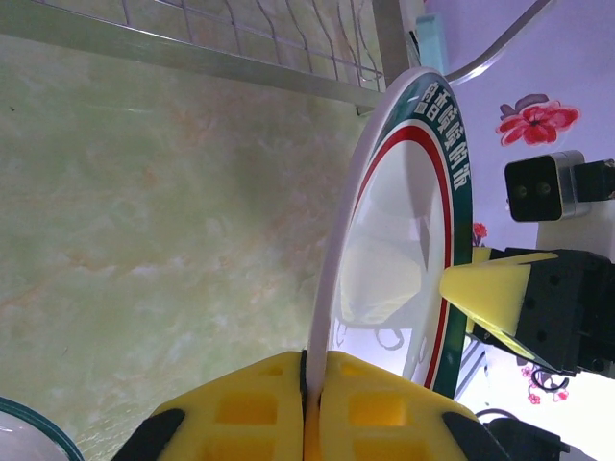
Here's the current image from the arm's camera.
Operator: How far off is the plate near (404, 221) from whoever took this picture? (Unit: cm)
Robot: About 16.5 centimetres.
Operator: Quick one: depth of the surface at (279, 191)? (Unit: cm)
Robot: About 32.6 centimetres.
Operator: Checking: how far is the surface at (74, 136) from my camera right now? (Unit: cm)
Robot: About 20.4 centimetres.
